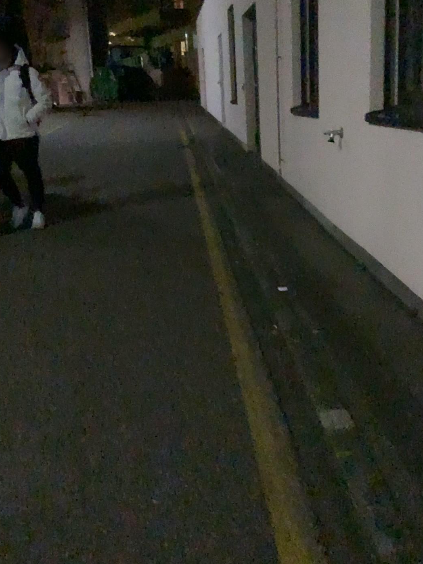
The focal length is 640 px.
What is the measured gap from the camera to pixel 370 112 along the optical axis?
387cm

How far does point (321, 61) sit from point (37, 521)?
3.73 m

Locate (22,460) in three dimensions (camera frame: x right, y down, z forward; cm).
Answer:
(-69, 65, 245)

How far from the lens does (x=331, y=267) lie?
4.33 m

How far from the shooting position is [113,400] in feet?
9.38

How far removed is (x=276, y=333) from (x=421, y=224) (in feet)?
3.10

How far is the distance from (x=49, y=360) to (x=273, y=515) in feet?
5.17

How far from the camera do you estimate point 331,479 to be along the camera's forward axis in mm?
2264

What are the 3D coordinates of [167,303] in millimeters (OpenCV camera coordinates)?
(-266, 128, 3953)

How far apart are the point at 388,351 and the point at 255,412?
2.59 ft

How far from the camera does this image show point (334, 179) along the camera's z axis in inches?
188

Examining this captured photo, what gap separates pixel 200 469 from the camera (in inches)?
92.5

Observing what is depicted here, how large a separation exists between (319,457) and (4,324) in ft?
6.82

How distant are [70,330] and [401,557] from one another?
7.35 ft

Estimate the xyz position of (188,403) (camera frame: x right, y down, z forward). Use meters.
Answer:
(-0.10, 0.52, 2.81)

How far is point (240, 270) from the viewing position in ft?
14.6

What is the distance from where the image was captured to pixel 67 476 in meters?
2.35

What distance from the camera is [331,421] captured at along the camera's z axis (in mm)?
2557
